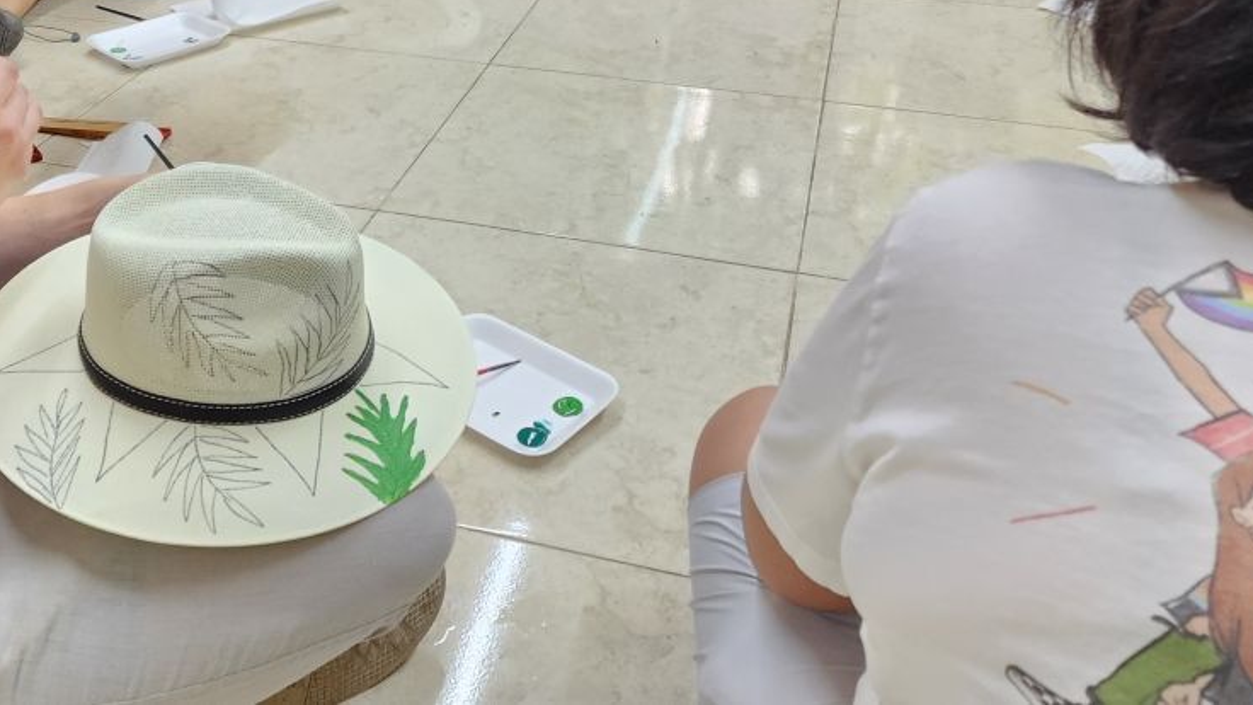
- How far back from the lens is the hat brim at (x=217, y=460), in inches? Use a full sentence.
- From the lens, the hat brim at (x=217, y=460) is about 42.3 in away.
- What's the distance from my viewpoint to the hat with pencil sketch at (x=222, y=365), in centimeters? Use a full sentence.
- The camera is separated from the hat with pencil sketch at (x=222, y=365) by 107.6 cm.
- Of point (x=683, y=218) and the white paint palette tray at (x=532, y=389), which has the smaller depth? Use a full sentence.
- In the depth comparison of point (x=683, y=218) and the white paint palette tray at (x=532, y=389), the closer one is the white paint palette tray at (x=532, y=389).
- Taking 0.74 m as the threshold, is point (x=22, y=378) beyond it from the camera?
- Yes.
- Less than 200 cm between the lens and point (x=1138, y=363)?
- Yes.
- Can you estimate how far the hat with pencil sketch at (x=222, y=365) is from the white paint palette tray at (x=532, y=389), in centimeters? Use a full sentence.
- The white paint palette tray at (x=532, y=389) and the hat with pencil sketch at (x=222, y=365) are 58.5 cm apart.
